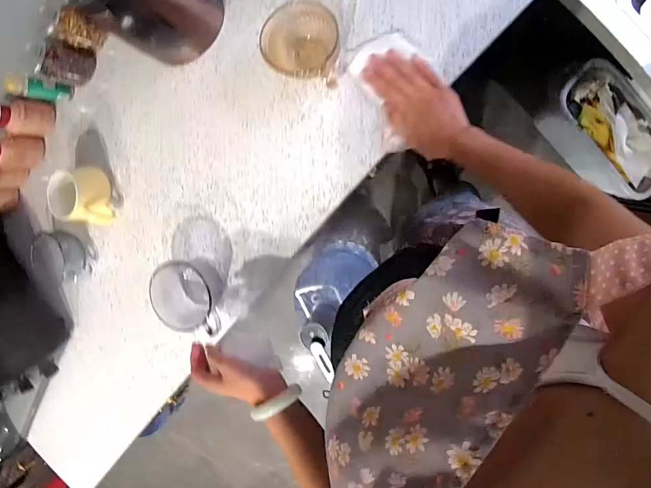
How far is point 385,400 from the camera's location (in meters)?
0.278

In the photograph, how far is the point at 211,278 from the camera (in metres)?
0.620

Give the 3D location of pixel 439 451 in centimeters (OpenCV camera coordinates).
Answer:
(6.3, 11.8, 20.2)

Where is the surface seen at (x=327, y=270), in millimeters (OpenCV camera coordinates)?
(6, 73, 1098)

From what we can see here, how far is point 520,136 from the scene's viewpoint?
3.909 ft

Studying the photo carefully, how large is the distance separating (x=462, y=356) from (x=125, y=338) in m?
0.644

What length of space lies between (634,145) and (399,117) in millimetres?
476

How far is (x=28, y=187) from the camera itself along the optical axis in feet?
2.213

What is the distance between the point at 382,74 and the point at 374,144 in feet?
0.328

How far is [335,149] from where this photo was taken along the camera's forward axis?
563mm

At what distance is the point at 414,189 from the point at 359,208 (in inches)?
7.66

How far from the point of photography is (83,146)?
641 mm

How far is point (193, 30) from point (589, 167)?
2.328ft

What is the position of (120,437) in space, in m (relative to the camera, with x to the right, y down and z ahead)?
(-0.448, 0.415, 0.724)

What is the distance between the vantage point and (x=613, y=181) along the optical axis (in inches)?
23.01

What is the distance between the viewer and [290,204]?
584 millimetres

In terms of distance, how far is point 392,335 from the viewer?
10.92 inches

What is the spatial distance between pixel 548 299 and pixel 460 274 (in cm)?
5.9
